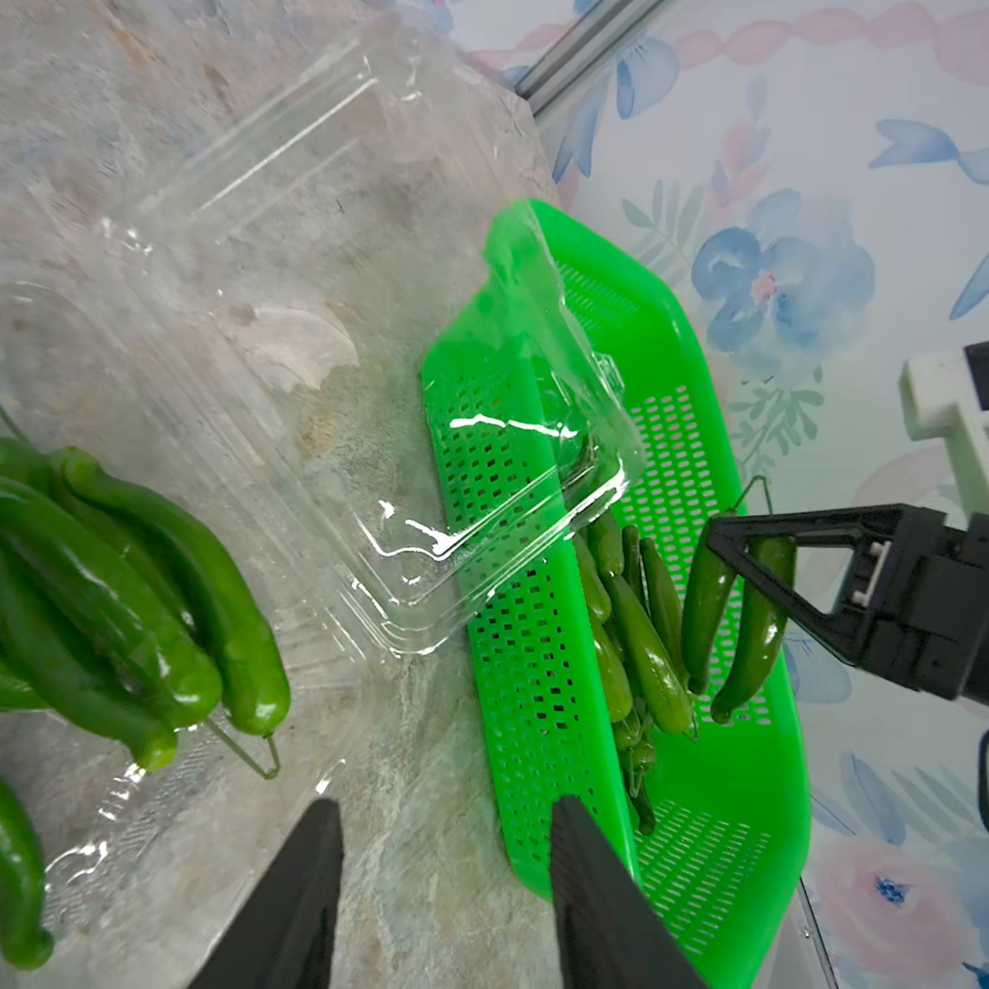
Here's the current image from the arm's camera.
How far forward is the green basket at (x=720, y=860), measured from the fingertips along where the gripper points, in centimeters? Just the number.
14.8
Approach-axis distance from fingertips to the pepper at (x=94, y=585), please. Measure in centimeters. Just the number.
6.5
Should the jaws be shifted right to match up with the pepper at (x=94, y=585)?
nope
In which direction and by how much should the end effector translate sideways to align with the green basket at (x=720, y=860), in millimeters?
168 to the right
